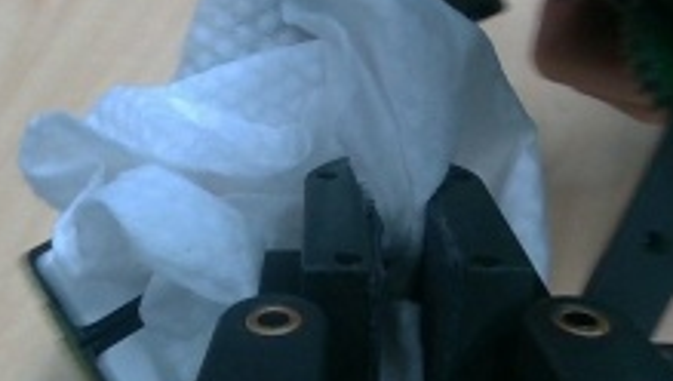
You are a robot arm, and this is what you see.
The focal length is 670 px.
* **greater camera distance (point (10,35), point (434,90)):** point (10,35)
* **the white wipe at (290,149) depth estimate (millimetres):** 99
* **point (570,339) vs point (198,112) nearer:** point (570,339)
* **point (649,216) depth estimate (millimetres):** 89
